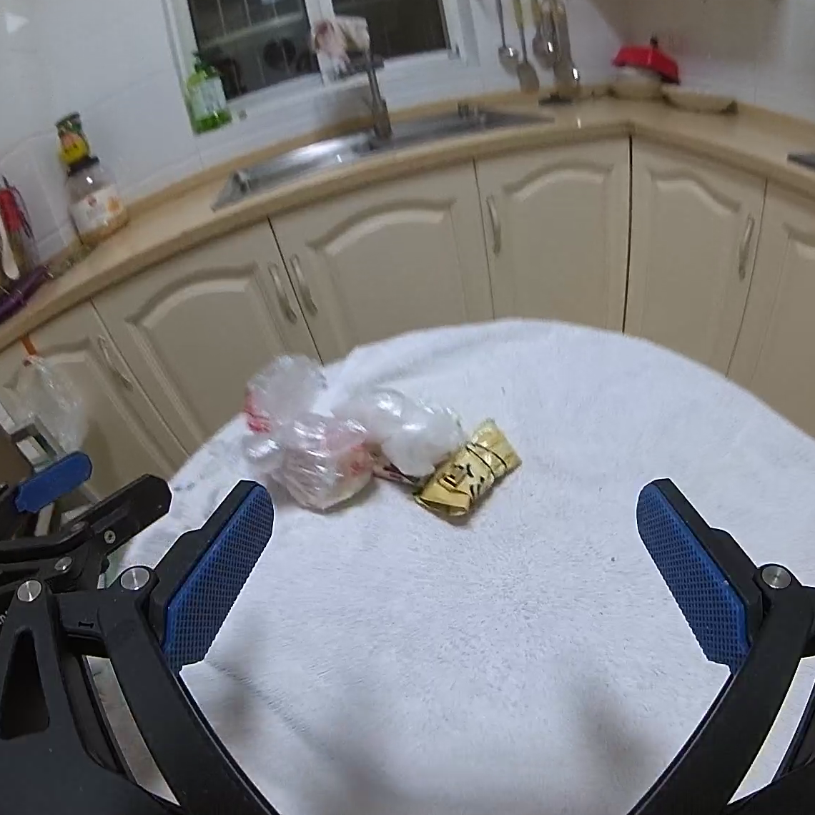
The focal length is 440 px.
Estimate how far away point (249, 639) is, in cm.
21.5
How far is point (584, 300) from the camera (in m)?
1.17
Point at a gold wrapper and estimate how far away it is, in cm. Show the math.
Pixel: (468, 475)
Opposite edges: (431, 511), (506, 438)
Size in the image = sqrt((506 - 431)**2 + (511 - 438)**2) = 105 px
True size ~ 7.1 cm
Depth = focal length * true size / size in the image = 440 * 7.1 / 105 = 29.8 cm
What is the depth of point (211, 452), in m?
0.36
